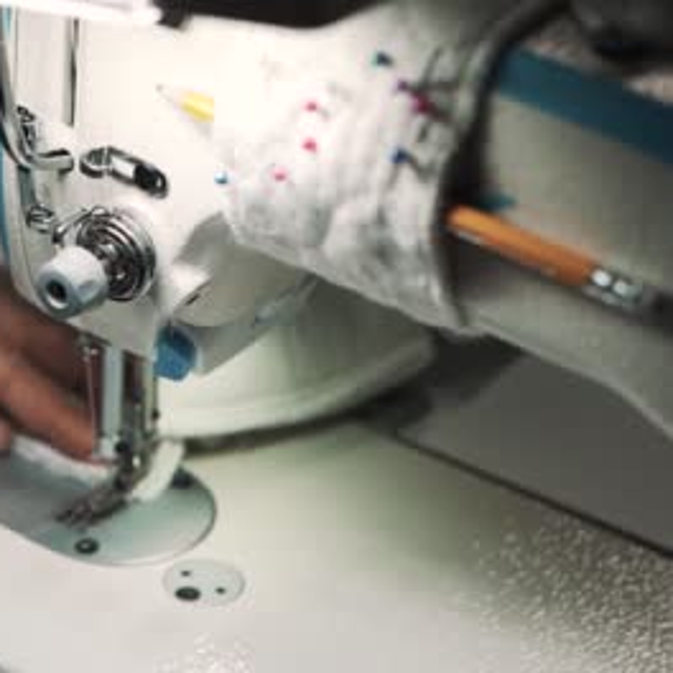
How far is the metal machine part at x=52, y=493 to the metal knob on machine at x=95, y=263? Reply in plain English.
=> About 126 millimetres, straight-line.
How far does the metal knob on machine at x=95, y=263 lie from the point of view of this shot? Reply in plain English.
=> Depth: 558 millimetres.
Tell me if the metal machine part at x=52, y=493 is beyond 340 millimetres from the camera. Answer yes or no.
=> yes
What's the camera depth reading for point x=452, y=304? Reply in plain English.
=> Close to 511 millimetres.
